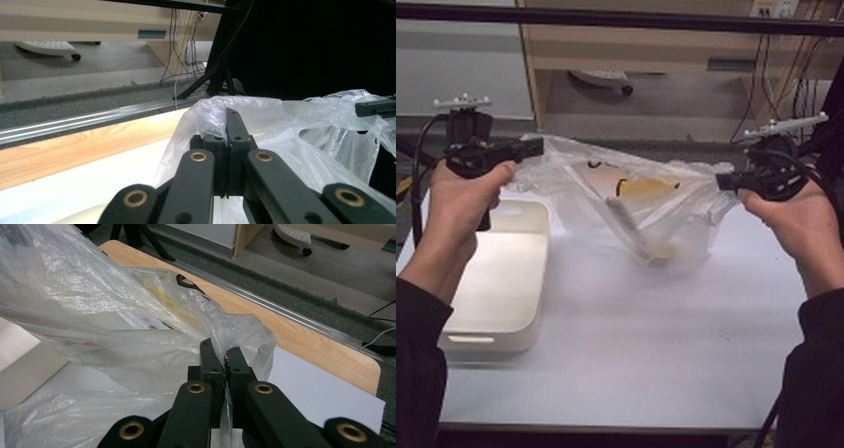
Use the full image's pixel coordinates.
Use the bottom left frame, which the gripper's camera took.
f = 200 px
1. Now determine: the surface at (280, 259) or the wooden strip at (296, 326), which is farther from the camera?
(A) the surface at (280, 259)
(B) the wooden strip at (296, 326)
A
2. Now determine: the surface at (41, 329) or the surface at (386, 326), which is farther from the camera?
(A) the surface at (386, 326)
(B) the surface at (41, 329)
A
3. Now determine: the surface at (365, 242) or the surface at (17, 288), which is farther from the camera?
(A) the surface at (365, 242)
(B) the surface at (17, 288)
A
